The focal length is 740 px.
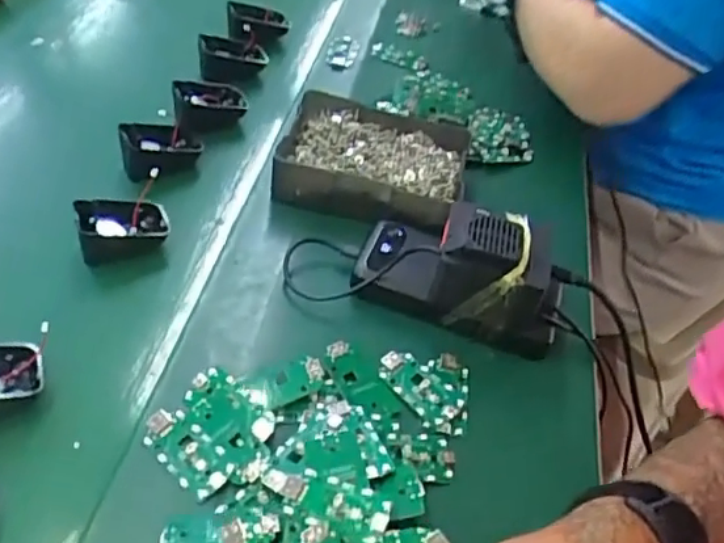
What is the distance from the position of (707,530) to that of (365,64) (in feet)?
1.942

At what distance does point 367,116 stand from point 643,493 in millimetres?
435

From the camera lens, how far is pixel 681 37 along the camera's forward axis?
2.239 feet

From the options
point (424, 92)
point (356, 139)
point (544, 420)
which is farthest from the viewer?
point (424, 92)

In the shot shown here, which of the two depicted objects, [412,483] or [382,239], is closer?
[412,483]

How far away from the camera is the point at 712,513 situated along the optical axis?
1.180 feet

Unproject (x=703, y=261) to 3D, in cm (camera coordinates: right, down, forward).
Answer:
(38.9, -1.1, 85.0)

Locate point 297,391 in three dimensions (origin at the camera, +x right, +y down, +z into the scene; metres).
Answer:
(-0.043, 0.079, 0.484)

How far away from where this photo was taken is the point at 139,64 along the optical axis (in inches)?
39.66

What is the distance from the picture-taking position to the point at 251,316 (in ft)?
1.764

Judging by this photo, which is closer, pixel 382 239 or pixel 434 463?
pixel 434 463

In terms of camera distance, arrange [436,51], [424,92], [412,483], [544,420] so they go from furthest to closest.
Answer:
[436,51] → [424,92] → [544,420] → [412,483]

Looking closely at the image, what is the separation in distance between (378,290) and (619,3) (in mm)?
358

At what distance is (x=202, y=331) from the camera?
50.8 centimetres

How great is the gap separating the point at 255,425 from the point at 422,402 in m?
0.116

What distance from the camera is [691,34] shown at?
680 millimetres

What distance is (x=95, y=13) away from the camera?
0.924m

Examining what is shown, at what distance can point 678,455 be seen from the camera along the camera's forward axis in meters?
0.388

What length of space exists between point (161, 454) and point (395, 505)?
14.4 centimetres

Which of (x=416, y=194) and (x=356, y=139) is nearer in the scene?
(x=416, y=194)

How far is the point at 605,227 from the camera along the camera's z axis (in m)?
0.851

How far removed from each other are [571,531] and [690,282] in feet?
2.096

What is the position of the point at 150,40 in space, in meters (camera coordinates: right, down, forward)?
(-0.283, -0.309, 0.972)
